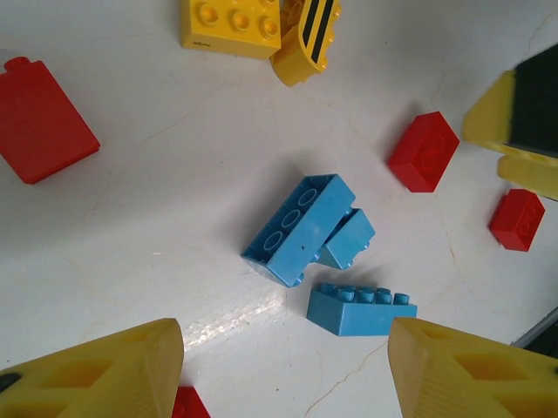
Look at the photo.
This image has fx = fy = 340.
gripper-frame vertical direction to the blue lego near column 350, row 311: down
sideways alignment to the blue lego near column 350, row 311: right 3.8 centimetres
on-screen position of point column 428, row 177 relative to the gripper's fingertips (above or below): above
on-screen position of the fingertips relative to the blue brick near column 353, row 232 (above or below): below
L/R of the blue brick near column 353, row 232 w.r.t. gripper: right
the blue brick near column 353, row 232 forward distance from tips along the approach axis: 9.8 centimetres
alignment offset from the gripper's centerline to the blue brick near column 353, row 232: right 3.9 centimetres / down 2.3 centimetres
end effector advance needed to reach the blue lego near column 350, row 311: 7.9 centimetres
